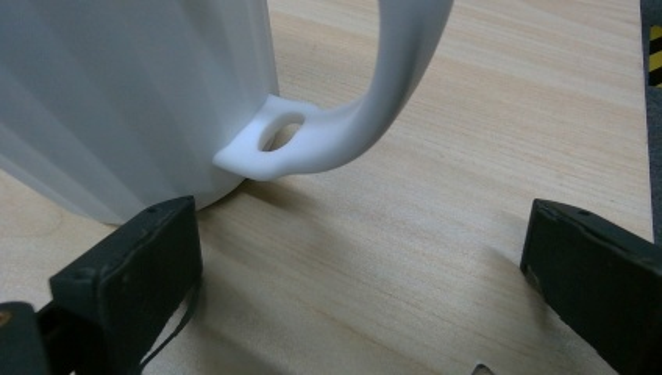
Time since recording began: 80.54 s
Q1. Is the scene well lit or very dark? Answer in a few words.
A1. Well lit

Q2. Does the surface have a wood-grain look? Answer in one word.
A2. Yes

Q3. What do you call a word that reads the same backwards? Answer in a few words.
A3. A palindrome

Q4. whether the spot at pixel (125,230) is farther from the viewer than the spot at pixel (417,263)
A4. no

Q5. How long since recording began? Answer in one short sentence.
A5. It has been 80.54 s since recording began.

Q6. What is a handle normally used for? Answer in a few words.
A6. Holding or lifting something

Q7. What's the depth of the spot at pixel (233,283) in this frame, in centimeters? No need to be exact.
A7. 10 cm

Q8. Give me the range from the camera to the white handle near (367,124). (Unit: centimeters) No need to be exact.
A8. 6 cm

